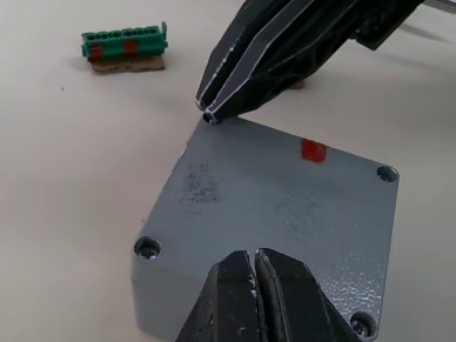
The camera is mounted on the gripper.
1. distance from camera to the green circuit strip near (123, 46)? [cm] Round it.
Around 24 centimetres.
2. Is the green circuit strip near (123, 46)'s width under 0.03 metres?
yes
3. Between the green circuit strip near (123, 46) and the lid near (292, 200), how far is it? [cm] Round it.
approx 15 centimetres
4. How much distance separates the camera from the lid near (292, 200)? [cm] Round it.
About 15 centimetres from the camera.
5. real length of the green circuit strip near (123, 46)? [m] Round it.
0.05 metres, roughly.
